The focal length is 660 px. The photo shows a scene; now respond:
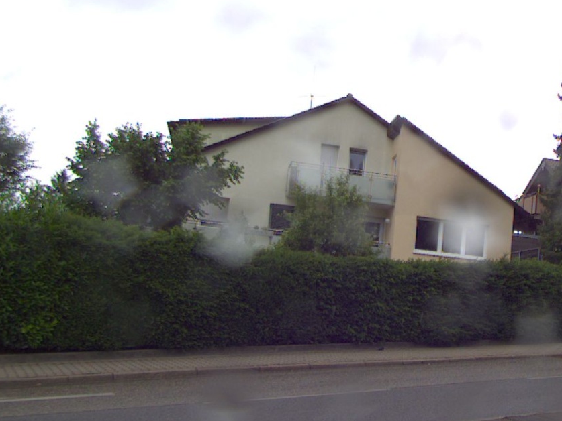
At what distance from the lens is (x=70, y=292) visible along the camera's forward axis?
13.3m

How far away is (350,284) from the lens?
16.0m

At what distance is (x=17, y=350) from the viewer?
1294 cm

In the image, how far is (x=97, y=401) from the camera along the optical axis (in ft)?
43.3

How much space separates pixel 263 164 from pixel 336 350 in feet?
48.5

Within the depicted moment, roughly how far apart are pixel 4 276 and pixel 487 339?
1196 cm

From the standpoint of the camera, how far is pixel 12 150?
17209mm

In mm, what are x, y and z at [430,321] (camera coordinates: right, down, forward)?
(3887, 2762, 16711)

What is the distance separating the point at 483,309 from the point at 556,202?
623 inches

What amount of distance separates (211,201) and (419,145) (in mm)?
9040

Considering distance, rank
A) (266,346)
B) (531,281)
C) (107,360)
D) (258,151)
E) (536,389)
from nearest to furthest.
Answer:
1. (536,389)
2. (107,360)
3. (266,346)
4. (531,281)
5. (258,151)

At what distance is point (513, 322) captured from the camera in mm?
17870

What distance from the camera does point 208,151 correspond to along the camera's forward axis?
93.0ft

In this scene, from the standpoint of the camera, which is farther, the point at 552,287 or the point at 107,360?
the point at 552,287

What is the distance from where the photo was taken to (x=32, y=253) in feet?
42.9

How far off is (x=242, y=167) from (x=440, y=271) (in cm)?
1326

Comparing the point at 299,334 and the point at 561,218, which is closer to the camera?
the point at 299,334

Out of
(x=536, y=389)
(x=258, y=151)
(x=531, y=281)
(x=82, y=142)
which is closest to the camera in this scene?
(x=536, y=389)

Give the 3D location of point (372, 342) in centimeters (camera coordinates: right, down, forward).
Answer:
(228, 314, 1613)

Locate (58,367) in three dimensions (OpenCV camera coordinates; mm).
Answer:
(-3842, 2660, 11904)

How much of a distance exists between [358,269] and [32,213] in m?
7.27

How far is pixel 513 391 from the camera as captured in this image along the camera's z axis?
30.1ft

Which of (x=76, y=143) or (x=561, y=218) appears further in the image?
(x=561, y=218)
